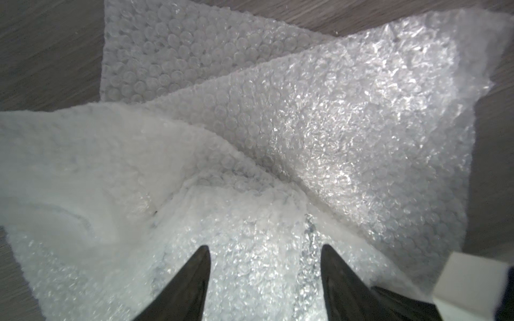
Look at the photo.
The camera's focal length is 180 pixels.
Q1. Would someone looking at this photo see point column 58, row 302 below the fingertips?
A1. yes

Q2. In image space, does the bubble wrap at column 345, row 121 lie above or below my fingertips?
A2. above

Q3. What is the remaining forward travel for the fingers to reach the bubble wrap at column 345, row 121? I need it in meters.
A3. 0.069

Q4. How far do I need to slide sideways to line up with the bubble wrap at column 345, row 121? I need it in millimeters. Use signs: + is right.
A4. 65

